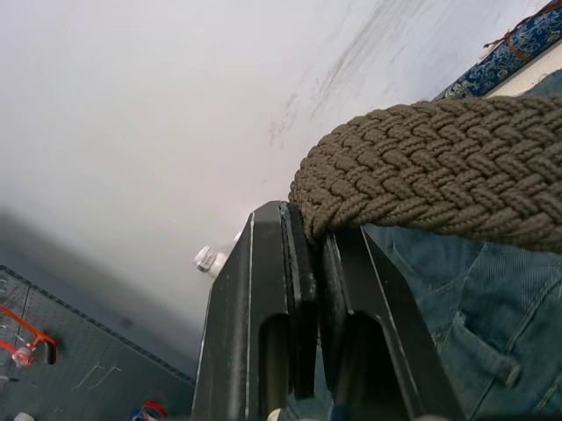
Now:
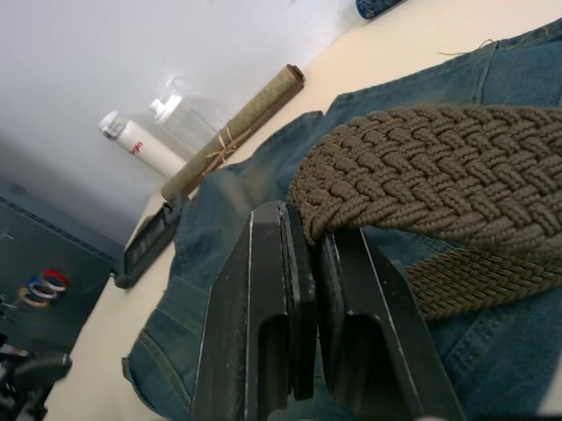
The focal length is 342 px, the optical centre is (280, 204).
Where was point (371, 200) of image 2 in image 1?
on the gripper
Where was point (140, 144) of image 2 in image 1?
hidden
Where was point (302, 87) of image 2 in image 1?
hidden
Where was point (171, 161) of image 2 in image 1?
hidden
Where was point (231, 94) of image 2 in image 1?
hidden
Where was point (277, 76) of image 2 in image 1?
hidden
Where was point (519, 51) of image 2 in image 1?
out of view
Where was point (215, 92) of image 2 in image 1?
hidden
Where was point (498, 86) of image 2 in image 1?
out of view
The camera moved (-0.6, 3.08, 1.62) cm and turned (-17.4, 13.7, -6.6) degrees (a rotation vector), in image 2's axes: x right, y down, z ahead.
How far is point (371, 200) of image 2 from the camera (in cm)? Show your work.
Same point in image 1: it moves with the camera, so can't triangulate
Estimated depth ≈ 6.6 cm
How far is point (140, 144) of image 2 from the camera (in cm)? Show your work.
Same point in image 1: hidden, so can't triangulate
Estimated depth ≈ 77.9 cm
